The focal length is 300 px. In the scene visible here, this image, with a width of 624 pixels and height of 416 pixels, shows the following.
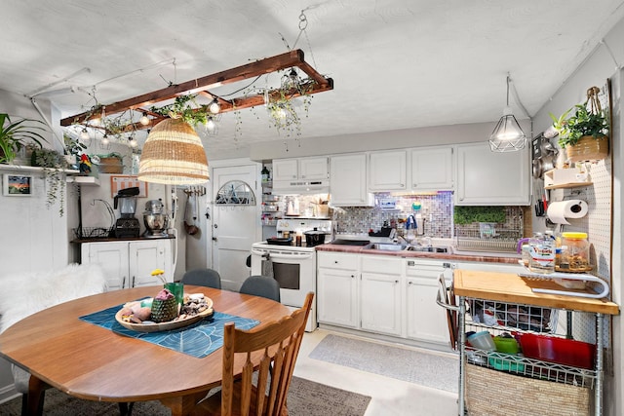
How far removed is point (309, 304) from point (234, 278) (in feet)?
12.6

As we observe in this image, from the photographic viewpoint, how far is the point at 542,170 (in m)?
2.55

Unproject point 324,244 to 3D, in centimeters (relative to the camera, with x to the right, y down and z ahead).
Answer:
(15, 45, 379)

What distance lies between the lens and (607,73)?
161 cm

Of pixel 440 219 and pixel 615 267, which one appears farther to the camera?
pixel 440 219

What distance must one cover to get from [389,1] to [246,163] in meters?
3.66

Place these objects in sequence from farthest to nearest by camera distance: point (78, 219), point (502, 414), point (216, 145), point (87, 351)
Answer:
point (216, 145) → point (78, 219) → point (502, 414) → point (87, 351)

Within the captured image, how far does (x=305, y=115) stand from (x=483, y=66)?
1610mm

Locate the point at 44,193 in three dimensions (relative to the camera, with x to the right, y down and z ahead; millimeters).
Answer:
(-2410, -132, 2721)

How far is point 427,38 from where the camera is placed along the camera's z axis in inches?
67.2

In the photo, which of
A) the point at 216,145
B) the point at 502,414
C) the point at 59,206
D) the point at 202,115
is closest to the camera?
the point at 502,414

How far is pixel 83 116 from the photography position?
100 inches

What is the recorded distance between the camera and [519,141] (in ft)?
9.41

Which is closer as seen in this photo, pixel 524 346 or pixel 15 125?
pixel 524 346

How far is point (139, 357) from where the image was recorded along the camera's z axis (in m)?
1.28

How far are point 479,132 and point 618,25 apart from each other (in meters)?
1.71

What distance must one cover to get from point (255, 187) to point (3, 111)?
2.84 metres

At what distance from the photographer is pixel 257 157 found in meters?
4.34

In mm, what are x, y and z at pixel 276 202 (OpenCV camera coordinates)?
(-531, -87, 4504)

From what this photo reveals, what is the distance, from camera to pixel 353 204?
3717mm

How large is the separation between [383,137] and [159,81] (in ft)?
7.84

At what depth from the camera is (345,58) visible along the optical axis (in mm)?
1940
